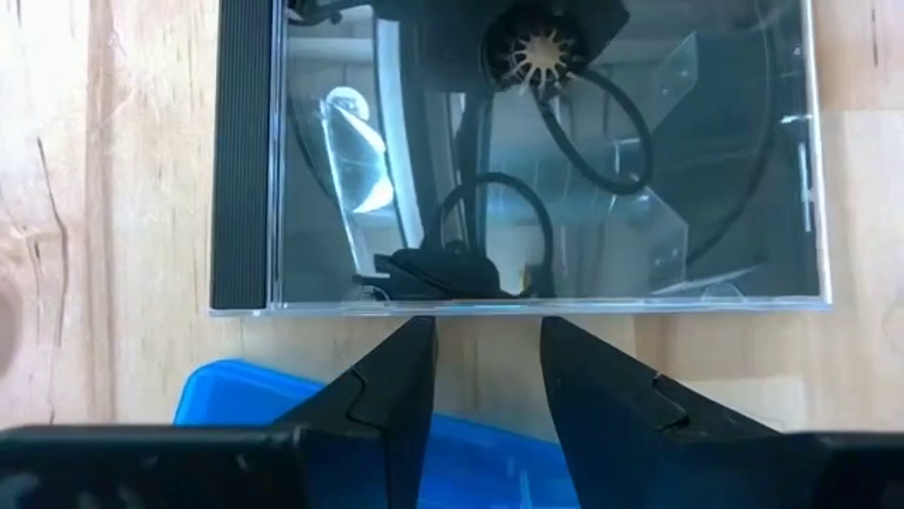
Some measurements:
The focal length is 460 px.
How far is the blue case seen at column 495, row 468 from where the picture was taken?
The camera is 10.7 cm from the blue case.

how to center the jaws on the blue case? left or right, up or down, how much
Roughly 0.1 cm to the left and 2.7 cm down.

